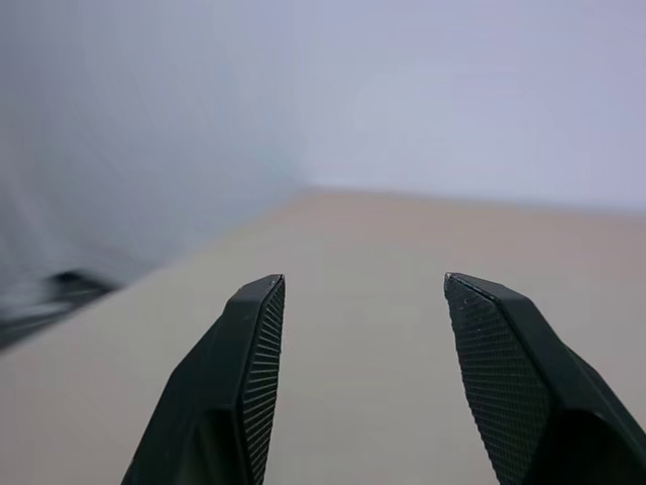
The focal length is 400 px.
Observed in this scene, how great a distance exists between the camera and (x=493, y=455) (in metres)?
0.076

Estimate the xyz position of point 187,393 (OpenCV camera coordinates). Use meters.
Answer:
(-0.021, 0.024, 0.062)

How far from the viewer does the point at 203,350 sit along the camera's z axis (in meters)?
0.068

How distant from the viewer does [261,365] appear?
73 millimetres

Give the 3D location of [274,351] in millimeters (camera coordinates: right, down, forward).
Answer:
(-10, 23, 85)

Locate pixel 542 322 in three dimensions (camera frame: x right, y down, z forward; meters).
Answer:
(0.040, 0.014, 0.071)

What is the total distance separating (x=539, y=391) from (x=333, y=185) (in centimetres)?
77.2

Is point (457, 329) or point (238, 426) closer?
point (238, 426)

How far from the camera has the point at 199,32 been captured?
796 mm

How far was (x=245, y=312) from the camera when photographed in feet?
0.247

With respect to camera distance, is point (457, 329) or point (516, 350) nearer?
point (516, 350)

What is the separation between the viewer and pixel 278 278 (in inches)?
3.83

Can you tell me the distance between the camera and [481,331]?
0.269 feet

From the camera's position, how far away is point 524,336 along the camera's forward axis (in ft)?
0.224

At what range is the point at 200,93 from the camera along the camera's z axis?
0.854m

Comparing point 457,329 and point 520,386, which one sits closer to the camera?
point 520,386

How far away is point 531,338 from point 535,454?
0.059ft

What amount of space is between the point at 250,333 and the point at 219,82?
0.855m

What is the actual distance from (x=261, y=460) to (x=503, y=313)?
0.052m

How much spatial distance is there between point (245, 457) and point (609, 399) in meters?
0.058
